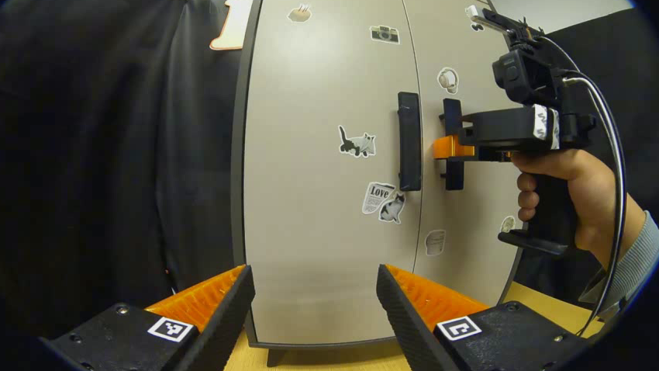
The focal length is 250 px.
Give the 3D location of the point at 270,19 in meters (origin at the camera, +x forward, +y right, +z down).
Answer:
(0.288, -0.087, -0.284)

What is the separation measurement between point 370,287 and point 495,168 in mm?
300

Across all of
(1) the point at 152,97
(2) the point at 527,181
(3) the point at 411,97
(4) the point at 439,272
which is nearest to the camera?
(2) the point at 527,181

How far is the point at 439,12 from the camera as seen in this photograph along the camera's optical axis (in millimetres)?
321

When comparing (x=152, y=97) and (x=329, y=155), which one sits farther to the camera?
(x=152, y=97)

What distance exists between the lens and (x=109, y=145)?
0.437 meters

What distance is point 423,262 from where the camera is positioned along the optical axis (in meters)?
0.362

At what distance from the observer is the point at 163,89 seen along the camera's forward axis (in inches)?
25.46

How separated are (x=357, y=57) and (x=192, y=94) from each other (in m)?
0.618

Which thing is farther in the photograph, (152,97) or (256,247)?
(152,97)

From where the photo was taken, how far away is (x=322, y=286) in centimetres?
34.4

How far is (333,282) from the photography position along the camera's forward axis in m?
0.345

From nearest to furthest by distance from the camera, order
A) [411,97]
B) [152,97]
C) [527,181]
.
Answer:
[527,181]
[411,97]
[152,97]

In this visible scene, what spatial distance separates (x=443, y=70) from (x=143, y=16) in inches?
32.74

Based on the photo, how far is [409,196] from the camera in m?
0.342

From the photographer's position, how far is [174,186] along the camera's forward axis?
693 millimetres

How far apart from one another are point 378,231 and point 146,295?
0.746m

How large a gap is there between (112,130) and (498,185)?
86.6 centimetres

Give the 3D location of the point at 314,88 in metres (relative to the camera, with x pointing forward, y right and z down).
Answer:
(0.308, -0.019, -0.147)

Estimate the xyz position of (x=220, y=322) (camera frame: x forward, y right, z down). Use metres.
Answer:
(0.084, -0.045, 0.068)

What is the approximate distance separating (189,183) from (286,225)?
545mm

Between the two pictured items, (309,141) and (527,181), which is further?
(309,141)

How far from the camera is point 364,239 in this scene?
342mm
